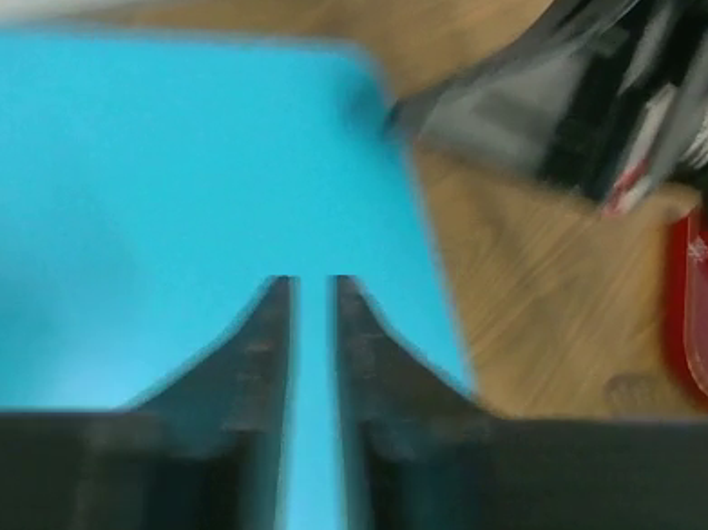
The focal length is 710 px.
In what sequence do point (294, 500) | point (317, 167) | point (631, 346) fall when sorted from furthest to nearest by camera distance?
point (631, 346), point (317, 167), point (294, 500)

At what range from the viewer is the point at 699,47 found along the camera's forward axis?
265 mm

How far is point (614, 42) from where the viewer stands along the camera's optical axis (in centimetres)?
27.1

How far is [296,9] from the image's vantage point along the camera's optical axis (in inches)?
14.48

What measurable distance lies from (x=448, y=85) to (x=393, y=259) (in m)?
0.07

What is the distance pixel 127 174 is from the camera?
0.20 metres

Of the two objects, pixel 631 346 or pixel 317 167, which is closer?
pixel 317 167

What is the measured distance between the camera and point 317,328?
0.13 m

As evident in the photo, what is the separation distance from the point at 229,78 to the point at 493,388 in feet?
0.82

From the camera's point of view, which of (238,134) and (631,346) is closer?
(238,134)

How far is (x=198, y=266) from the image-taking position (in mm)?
212

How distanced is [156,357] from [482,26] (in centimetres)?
38.1

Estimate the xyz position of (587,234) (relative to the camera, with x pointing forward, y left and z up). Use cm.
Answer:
(52.2, -16.9, 2.3)

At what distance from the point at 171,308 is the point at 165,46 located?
85 mm

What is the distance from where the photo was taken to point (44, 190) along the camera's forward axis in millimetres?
185

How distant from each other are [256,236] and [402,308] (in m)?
0.07

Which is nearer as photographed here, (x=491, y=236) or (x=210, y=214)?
(x=210, y=214)

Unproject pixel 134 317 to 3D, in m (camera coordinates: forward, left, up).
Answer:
(0.196, 0.062, -0.014)

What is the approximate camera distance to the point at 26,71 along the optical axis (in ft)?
0.61

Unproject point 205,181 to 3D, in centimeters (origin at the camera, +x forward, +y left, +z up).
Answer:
(22.0, 4.8, 2.7)

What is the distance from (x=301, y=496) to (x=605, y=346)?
0.34m

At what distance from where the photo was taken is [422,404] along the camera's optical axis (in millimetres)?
82

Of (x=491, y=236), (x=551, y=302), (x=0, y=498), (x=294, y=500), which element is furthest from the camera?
(x=551, y=302)
